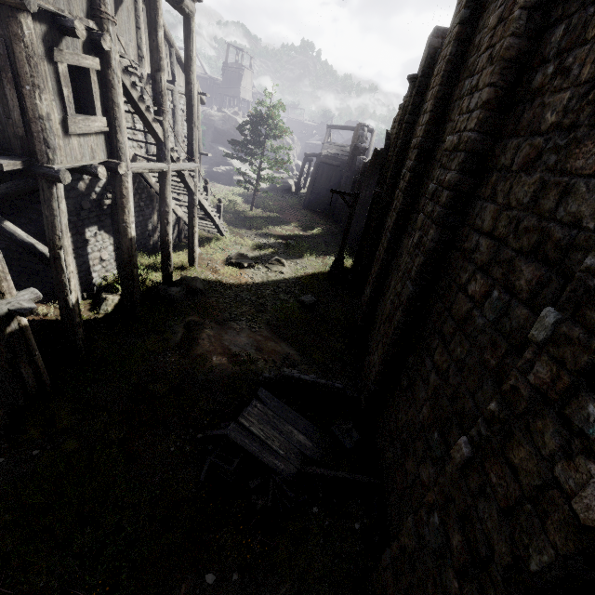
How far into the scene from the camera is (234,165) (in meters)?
34.9

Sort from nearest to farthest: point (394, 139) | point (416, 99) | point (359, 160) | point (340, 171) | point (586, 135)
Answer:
point (586, 135), point (416, 99), point (394, 139), point (359, 160), point (340, 171)

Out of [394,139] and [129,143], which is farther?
[394,139]

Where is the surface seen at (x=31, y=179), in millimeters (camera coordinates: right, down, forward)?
(-5827, -2573, 6508)

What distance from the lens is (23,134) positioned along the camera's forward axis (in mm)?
6121

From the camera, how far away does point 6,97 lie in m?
5.91

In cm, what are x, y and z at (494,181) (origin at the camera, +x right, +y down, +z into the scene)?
(320, -188, 484)

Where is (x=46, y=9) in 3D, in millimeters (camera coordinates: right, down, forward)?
(-4734, -5437, 5621)

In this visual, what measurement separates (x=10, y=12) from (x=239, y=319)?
9.38m

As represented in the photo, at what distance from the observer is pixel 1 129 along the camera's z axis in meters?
6.19

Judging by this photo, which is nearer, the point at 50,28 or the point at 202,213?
the point at 50,28

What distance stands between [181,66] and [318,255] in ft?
40.0

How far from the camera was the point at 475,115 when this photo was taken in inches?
205

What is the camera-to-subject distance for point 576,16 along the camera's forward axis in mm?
3766

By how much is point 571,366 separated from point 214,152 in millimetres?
38746

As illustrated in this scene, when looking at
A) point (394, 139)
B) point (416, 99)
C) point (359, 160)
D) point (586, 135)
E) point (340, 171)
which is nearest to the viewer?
point (586, 135)

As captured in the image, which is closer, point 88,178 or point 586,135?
point 586,135

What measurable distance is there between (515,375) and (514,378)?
36mm

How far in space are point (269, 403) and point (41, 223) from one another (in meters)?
9.07

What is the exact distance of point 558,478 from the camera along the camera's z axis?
213 cm

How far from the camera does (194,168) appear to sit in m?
12.6

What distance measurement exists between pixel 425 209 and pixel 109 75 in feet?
27.6

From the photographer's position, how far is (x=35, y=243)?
7.38 meters
